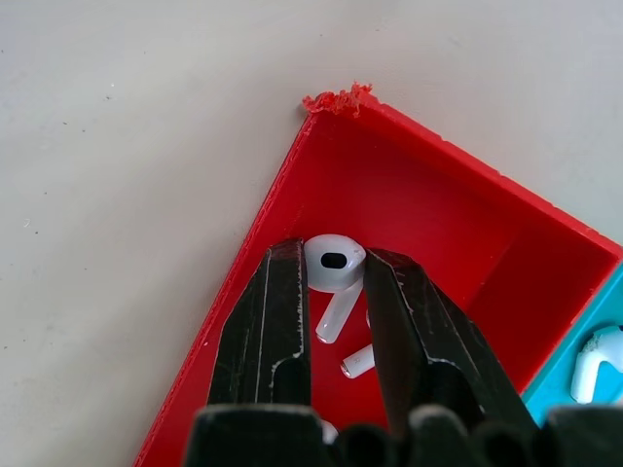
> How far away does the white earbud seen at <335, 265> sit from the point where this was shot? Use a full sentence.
The range from the camera to the white earbud seen at <335, 265> is 4.0 inches.
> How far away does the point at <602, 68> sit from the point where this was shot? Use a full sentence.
The range from the camera to the point at <602, 68> is 4.0 inches.
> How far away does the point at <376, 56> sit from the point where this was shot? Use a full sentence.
The range from the camera to the point at <376, 56> is 3.7 inches.
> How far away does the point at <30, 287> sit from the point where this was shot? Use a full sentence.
The range from the camera to the point at <30, 287> is 3.9 inches.
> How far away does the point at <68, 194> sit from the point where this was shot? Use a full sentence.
The range from the camera to the point at <68, 194> is 3.7 inches.
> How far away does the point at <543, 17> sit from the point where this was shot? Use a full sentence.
The range from the camera to the point at <543, 17> is 3.8 inches.
